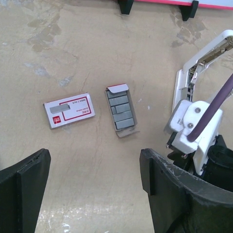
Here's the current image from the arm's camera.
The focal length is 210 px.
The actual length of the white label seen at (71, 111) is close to 6.8 cm.
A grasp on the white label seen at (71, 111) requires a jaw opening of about 3.6 cm.
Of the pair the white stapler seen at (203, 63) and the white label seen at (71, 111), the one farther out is the white stapler.
